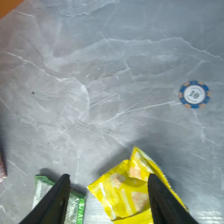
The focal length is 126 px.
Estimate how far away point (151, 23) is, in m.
0.235
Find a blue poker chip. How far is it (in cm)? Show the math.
Pixel: (194, 94)
Edge pixels: (194, 80), (194, 108)
Size in pixels = 108 - 80 = 28 px
True size: about 4.1 cm
Depth = focal length * true size / size in pixels = 126 * 4.1 / 28 = 18.4 cm
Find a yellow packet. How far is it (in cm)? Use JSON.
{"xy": [117, 190], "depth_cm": 16.7}
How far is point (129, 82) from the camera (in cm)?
23.4
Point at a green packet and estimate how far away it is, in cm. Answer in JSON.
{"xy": [40, 188], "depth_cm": 25.5}
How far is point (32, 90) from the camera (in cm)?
32.7
